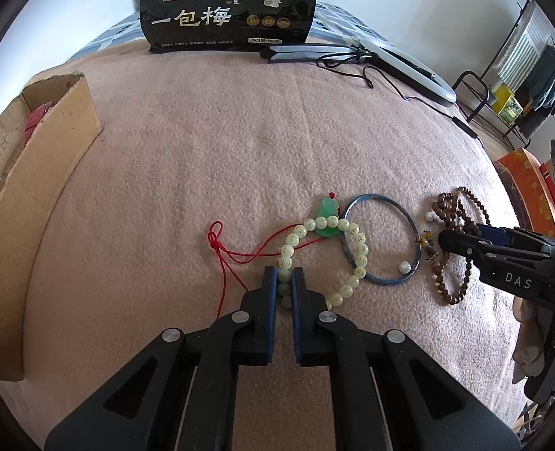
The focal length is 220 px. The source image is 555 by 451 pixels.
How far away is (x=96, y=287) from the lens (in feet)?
0.326

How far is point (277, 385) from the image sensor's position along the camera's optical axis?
0.098 m

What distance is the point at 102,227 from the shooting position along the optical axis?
0.115m

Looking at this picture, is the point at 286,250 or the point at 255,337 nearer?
the point at 255,337

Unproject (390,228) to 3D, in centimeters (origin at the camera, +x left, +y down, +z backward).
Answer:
(-8.4, 0.3, -15.2)

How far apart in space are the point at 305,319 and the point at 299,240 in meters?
0.062

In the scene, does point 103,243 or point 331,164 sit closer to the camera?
point 103,243

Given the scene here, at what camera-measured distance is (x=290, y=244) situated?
130 millimetres

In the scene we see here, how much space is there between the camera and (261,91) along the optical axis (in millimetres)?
197

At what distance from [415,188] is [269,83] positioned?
0.611ft

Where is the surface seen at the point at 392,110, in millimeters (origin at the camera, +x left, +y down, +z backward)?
(-150, -148, -233)

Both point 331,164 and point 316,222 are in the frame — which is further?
point 331,164

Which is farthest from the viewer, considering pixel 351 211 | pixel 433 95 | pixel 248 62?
pixel 433 95

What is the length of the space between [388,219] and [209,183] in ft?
0.437

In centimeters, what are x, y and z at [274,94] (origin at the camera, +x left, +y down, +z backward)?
(0.4, -13.2, -19.8)

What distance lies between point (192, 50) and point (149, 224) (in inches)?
10.64

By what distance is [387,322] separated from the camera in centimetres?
12.2

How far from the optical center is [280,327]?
0.113 m

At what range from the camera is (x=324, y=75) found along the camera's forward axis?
0.235 meters

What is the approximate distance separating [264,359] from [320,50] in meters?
0.340

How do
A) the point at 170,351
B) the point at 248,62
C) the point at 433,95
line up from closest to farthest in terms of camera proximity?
1. the point at 170,351
2. the point at 248,62
3. the point at 433,95

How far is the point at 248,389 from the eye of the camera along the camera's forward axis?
0.095 metres

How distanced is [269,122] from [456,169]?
241 millimetres
